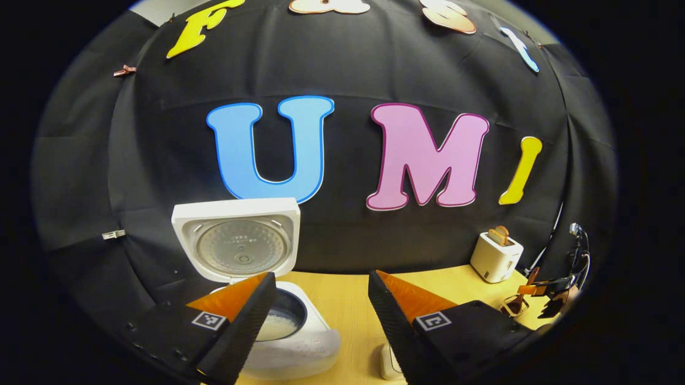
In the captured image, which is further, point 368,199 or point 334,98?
point 368,199

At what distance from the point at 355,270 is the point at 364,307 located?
15.4 cm

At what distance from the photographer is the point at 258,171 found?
469mm

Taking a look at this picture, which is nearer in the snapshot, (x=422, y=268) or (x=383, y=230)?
(x=383, y=230)

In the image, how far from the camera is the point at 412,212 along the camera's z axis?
0.534 m

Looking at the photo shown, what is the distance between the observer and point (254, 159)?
0.454 m

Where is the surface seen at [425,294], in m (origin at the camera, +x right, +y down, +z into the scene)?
(0.054, 0.073, 0.101)

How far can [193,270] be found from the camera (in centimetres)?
58.0

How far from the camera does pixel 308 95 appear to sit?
40.1 cm

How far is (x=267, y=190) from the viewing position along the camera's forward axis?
483 mm

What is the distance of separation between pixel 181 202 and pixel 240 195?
0.253 metres

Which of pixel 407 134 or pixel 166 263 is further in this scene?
pixel 166 263

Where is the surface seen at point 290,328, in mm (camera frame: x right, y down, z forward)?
(-113, 371, 353)

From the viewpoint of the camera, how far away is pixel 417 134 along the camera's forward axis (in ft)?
1.447

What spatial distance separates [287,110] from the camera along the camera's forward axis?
412mm

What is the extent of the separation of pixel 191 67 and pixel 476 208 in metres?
1.025

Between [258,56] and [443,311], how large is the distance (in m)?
0.596
